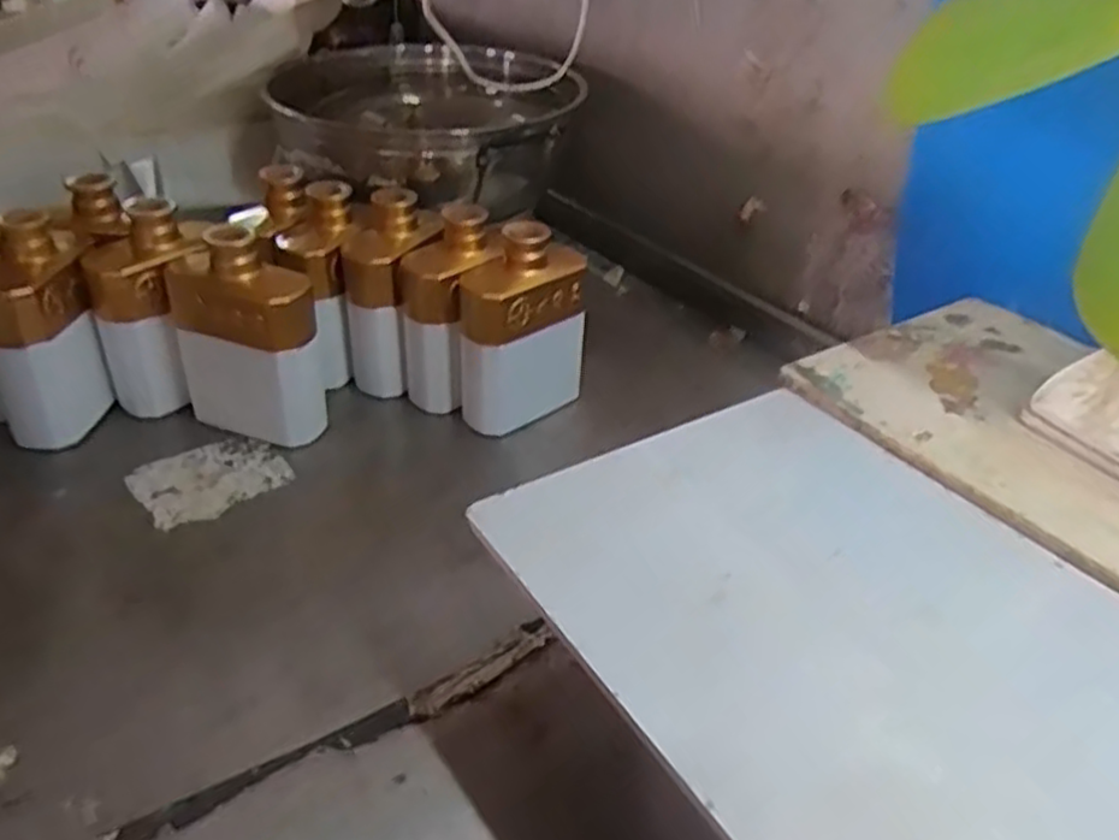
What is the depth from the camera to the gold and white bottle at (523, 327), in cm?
67.2
